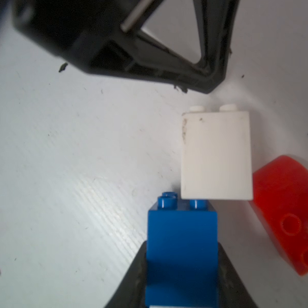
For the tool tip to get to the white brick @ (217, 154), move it 18 mm right, 49 mm up and 15 mm forward.
